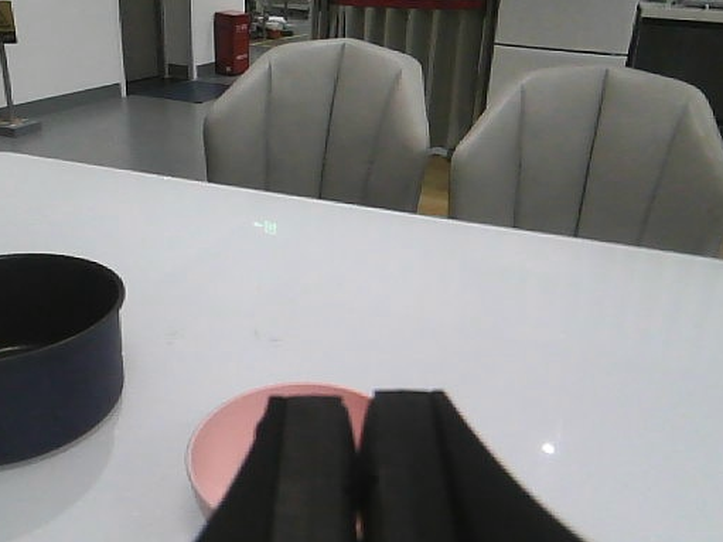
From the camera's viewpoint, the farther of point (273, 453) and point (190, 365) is point (190, 365).
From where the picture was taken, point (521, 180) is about 133.2 cm away.
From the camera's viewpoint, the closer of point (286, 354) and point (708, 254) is point (286, 354).
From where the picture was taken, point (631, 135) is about 127.5 cm away.
